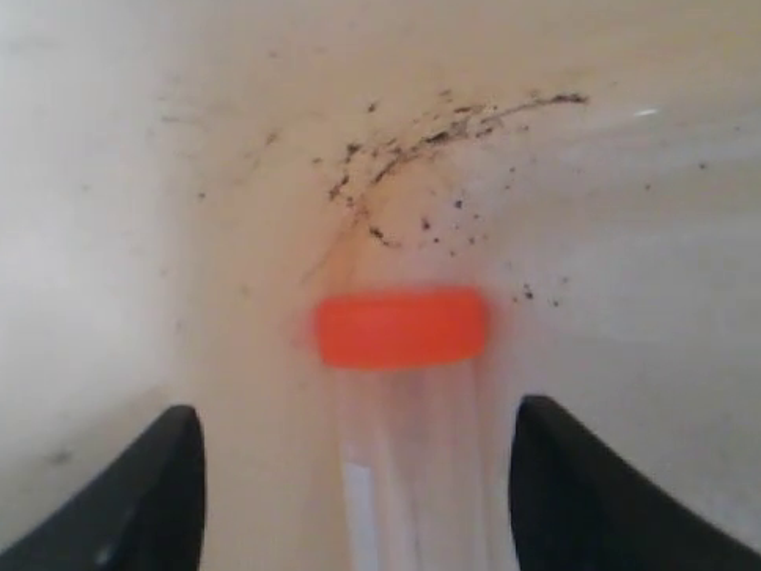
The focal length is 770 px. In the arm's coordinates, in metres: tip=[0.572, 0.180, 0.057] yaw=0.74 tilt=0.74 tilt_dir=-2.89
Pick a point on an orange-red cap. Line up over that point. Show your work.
Orange-red cap: pixel (404, 331)
Spot straight below the gripper: (497, 401)
Offset right in the picture ~ -0.013 m
Offset up in the picture ~ 0.014 m
Picture right, in the arm's axes = (cos(yaw), sin(yaw)) = (cos(0.74), sin(0.74)) = (0.738, 0.674)
Picture up, in the arm's axes = (-sin(yaw), cos(yaw)) = (-0.674, 0.738)
Move = offset right * picture right + offset up * picture up = -0.013 * (0.738, 0.674) + 0.014 * (-0.674, 0.738) = (-0.019, 0.002) m
Goal = tip + move = (0.572, 0.180) + (-0.019, 0.002) = (0.553, 0.182) m
Length of the move = sqrt((-0.019)**2 + 0.002**2) = 0.019 m
Lined up before moving (within 0.02 m)? 0.019 < 0.02, so yes
